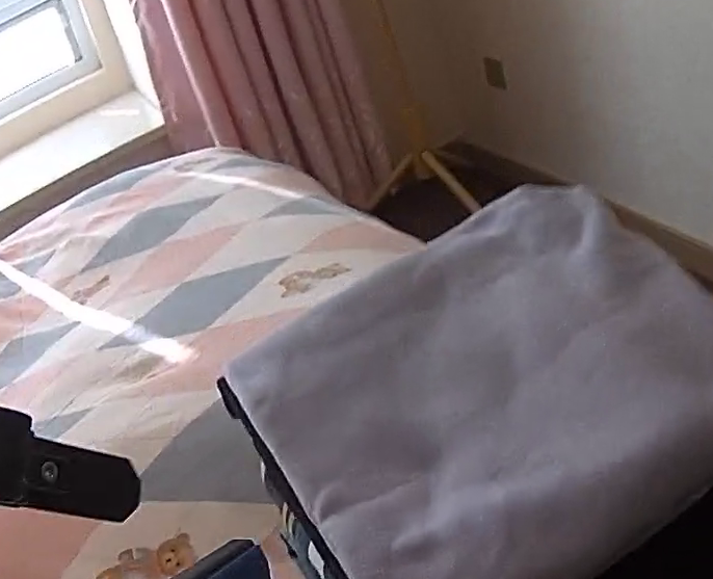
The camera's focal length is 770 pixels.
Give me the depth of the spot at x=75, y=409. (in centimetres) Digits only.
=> 70.8
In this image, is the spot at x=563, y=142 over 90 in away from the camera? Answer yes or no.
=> no
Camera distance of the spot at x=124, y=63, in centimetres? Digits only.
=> 246.6
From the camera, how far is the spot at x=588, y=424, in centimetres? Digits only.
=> 26.1
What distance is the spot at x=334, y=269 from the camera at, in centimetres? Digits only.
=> 80.4
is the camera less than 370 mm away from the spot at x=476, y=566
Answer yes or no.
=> yes
